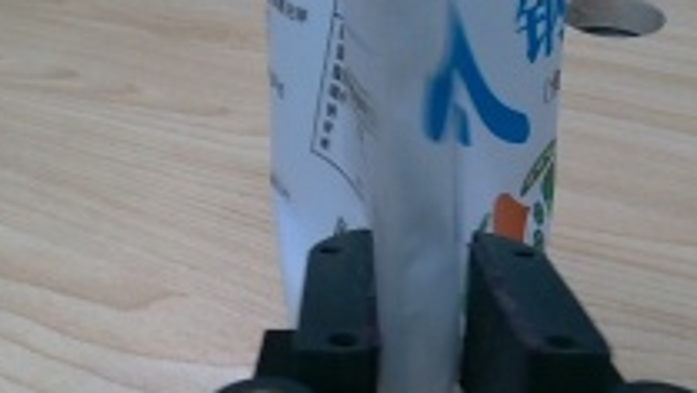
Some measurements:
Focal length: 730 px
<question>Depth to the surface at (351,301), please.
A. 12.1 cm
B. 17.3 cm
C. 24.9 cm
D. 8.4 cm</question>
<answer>D.</answer>
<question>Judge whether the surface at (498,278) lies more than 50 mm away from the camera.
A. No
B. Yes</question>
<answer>B.</answer>
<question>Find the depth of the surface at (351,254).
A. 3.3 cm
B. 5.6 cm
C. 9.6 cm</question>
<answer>C.</answer>
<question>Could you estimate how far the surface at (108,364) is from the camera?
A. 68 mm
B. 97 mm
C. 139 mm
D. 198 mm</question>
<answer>D.</answer>
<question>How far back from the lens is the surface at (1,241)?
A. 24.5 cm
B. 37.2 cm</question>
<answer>A.</answer>
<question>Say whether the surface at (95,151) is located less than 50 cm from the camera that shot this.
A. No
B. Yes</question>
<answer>B.</answer>
